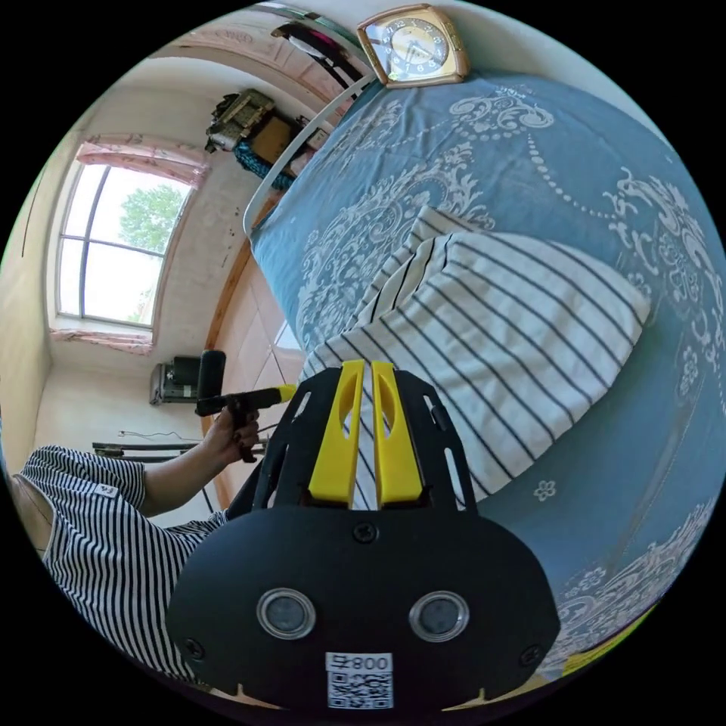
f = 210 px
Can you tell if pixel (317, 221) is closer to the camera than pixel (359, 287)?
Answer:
No.
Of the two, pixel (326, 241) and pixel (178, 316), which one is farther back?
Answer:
Pixel (178, 316).
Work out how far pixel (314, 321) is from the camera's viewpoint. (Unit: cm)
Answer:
Around 57.4 centimeters.
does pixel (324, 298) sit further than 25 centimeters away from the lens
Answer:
Yes.
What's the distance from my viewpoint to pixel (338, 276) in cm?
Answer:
Around 53.7 centimeters.
